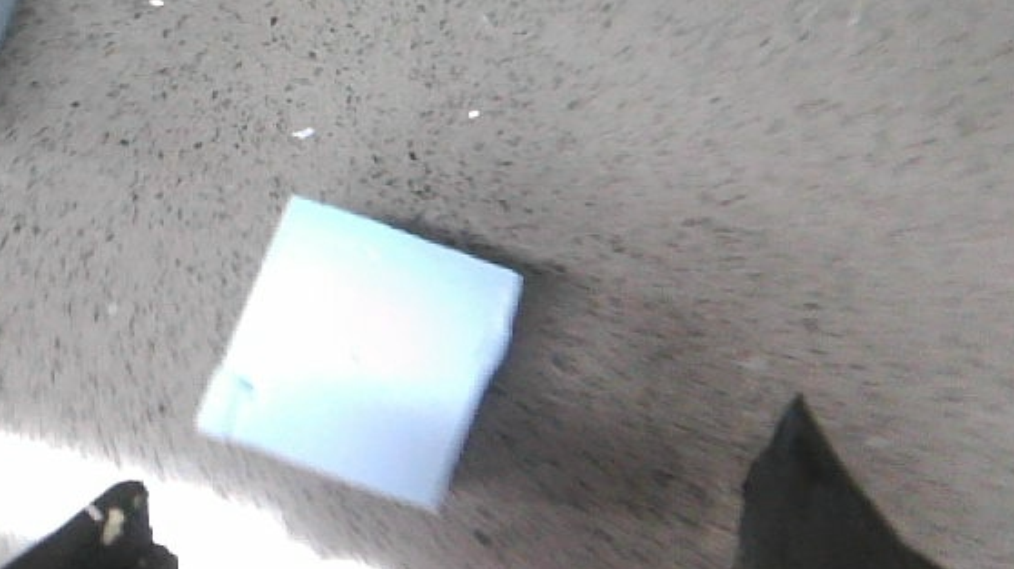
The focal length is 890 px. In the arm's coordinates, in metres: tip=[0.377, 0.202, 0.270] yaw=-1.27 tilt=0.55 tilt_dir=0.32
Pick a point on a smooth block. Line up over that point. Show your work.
Smooth block: pixel (373, 333)
Spot straight below the gripper: (460, 501)
Offset right in the picture ≈ -0.019 m
Offset up in the picture ≈ 0.040 m
Picture right, in the arm's axes = (cos(yaw), sin(yaw)) = (cos(-1.27), sin(-1.27)) = (0.296, -0.955)
Picture up, in the arm's axes = (-sin(yaw), cos(yaw)) = (0.955, 0.296)
Move = offset right × picture right + offset up × picture up = -0.019 × (0.296, -0.955) + 0.040 × (0.955, 0.296) = (0.033, 0.030) m
New position = tip + move = (0.377, 0.202) + (0.033, 0.030) = (0.410, 0.232) m
Length of the move = √(0.033² + 0.030²) = 0.045 m
Lined up before moving (within 0.02 m)? 0.045 ≥ 0.02, so no
